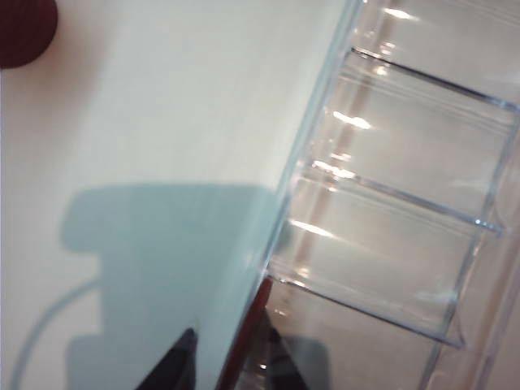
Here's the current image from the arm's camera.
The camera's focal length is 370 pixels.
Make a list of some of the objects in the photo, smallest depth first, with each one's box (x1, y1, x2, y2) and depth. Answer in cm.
dark red cylinder: [0, 0, 58, 68]; 12.9 cm
clear plastic organizer: [267, 284, 481, 390]; 13.5 cm
clear plastic organizer: [270, 50, 518, 351]; 13.6 cm
clear plastic organizer: [353, 0, 520, 103]; 13.8 cm

